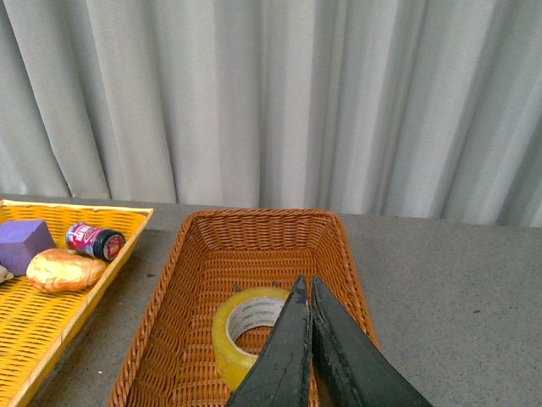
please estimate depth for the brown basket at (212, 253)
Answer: 0.538 m
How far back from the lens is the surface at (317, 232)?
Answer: 0.546 m
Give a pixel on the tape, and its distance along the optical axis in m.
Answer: (246, 326), 0.393 m
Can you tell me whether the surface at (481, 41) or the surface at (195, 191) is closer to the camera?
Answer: the surface at (481, 41)
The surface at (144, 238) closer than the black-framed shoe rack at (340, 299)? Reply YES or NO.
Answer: This photo doesn't show any black-framed shoe rack.
